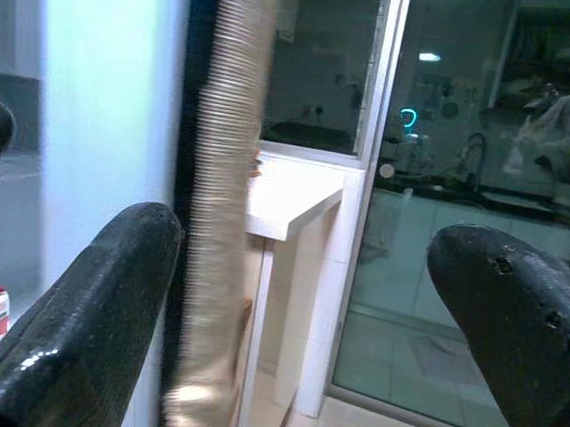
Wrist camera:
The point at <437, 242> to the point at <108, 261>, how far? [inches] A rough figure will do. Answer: My estimate is 3 inches.
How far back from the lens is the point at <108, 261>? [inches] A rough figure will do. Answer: It's roughly 3 inches from the lens.
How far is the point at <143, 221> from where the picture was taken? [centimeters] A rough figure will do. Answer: Roughly 8 centimeters from the viewpoint.
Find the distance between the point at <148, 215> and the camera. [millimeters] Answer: Estimated at 86 millimeters.
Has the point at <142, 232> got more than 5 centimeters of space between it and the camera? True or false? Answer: true
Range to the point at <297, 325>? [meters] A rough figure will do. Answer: 0.98 meters or so.
